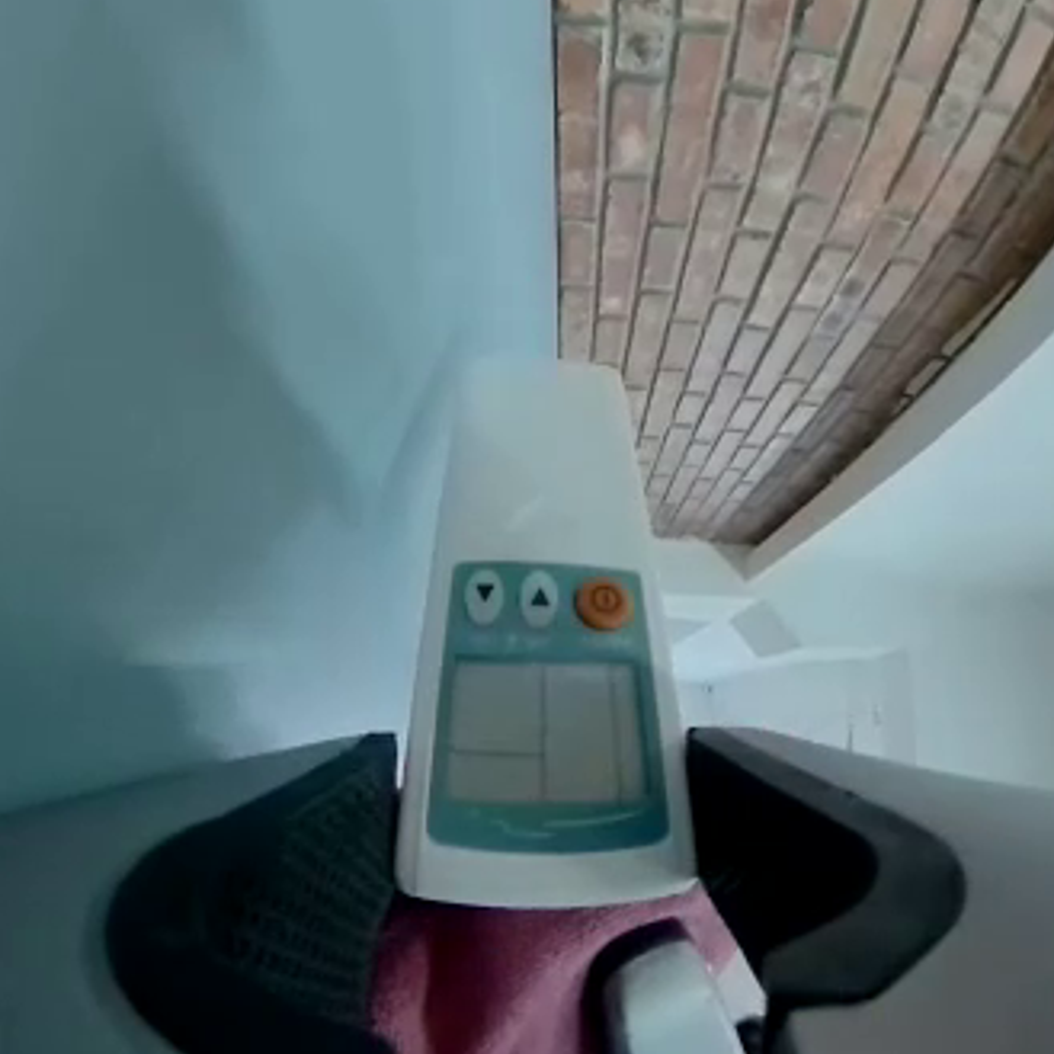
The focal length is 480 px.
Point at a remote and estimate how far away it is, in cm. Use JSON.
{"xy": [539, 658], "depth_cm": 9.4}
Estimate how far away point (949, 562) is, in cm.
125.6
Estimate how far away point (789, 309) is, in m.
0.656
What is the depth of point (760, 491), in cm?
120.9
